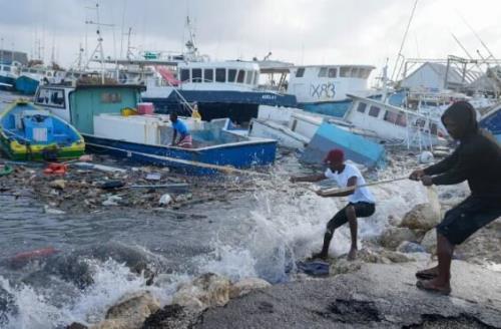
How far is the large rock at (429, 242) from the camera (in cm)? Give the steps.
Edges: (431, 228), (431, 252)
Actual size ≈ 33.8 cm
Size in pixels = 252 − 228 = 24 px
Focal length ≈ 500 px
Distance = focal length × actual size ÷ size in pixels = 500 × 33.8 ÷ 24 = 704.2 cm
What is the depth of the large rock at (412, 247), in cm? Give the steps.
Edges: (396, 248), (424, 248)
Actual size ≈ 38.9 cm
Size in pixels = 424 − 396 = 28 px
Distance = focal length × actual size ÷ size in pixels = 500 × 38.9 ÷ 28 = 694.6 cm
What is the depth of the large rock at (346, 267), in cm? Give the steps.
Edges: (328, 269), (363, 262)
Actual size ≈ 40.7 cm
Size in pixels = √((363 − 328)² + (269 − 262)²) = 36 px
Distance = focal length × actual size ÷ size in pixels = 500 × 40.7 ÷ 36 = 565.3 cm
